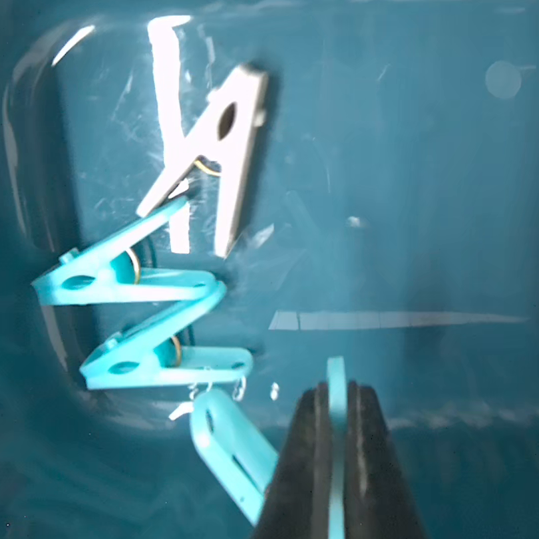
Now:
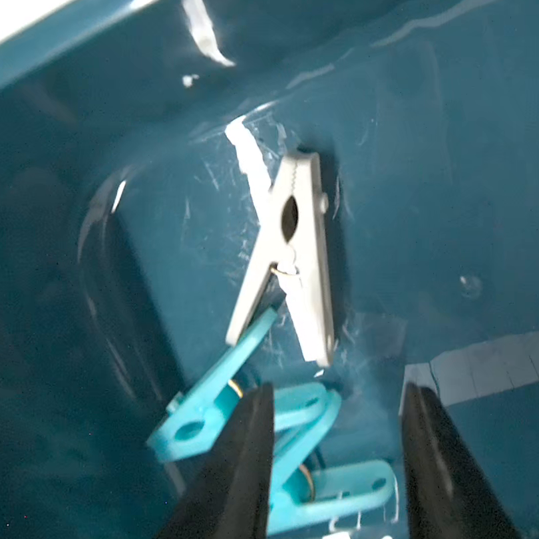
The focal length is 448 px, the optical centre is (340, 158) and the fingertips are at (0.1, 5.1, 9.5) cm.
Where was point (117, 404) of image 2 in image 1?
[8, 243]
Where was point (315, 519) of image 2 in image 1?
[173, 382]
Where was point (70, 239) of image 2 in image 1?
[2, 73]
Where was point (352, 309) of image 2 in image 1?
[258, 218]
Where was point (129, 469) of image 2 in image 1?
[6, 304]
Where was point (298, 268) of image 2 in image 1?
[221, 168]
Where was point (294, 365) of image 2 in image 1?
[192, 253]
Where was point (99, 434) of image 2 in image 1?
out of view
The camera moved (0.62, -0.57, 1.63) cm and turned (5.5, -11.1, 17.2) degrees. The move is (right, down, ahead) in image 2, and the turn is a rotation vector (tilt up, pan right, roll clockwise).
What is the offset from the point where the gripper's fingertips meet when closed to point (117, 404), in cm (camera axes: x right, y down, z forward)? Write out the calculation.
In image 1: (8, 243)
Lens distortion: small, but non-square pixels can throw off triangulation
Estimated depth ≈ 13.7 cm
Right of the camera ≈ -6.8 cm
Down from the camera ≈ 7.0 cm
From the fingertips = (right, down, depth) − fingertips = (-6.8, 7.0, 13.7) − (0.1, 5.1, 9.5) = (-6.9, 1.9, 4.2) cm
Between the fingers? no
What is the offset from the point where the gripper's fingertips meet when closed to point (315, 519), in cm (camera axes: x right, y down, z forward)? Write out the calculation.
In image 1: (173, 382)
Lens distortion: small, but non-square pixels can throw off triangulation
Estimated depth ≈ 13.3 cm
Right of the camera ≈ -0.8 cm
Down from the camera ≈ 10.0 cm
From the fingertips = (right, down, depth) − fingertips = (-0.8, 10.0, 13.3) − (0.1, 5.1, 9.5) = (-0.9, 4.9, 3.8) cm
Between the fingers? no
